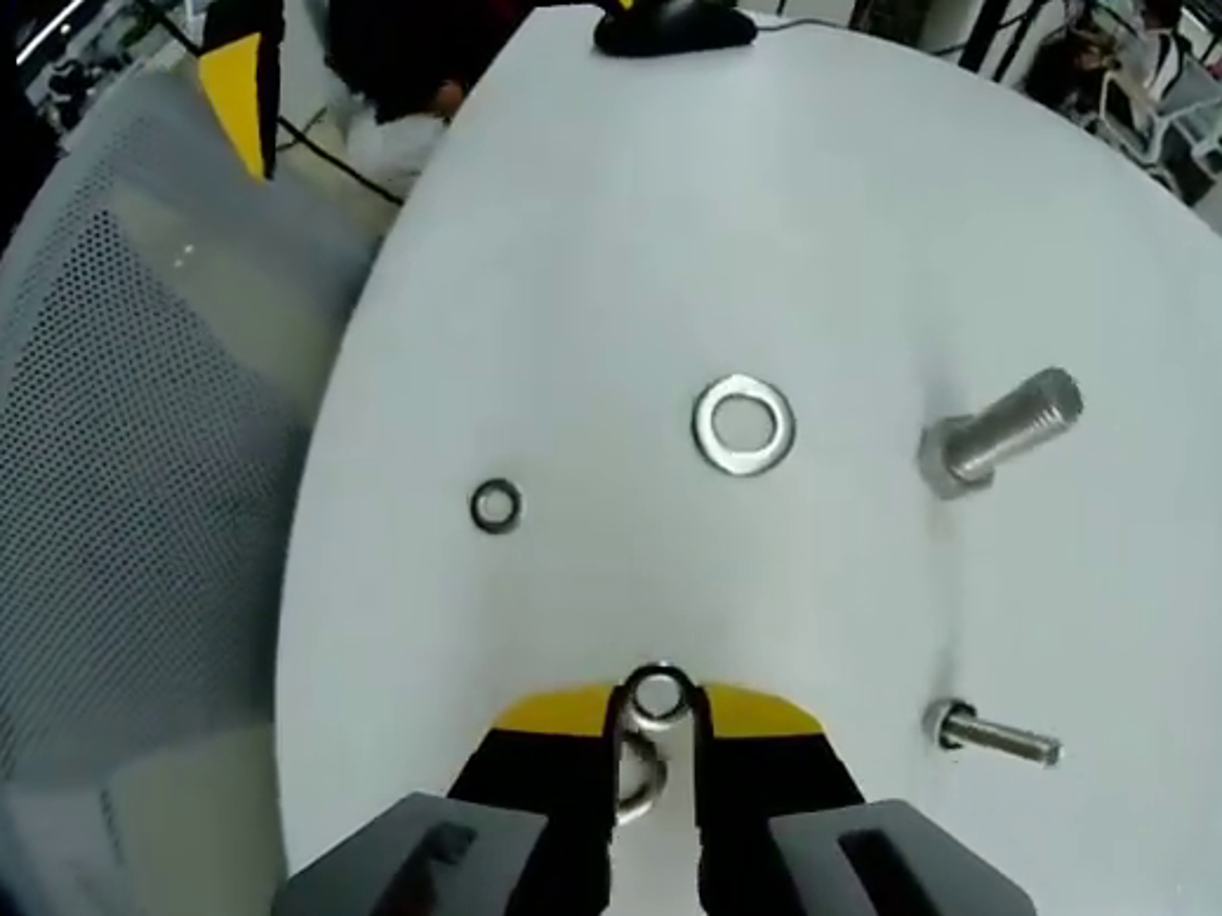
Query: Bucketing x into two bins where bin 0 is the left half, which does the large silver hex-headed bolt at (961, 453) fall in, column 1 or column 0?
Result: Column 1.
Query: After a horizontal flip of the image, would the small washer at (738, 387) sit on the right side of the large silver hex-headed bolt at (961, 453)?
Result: Yes.
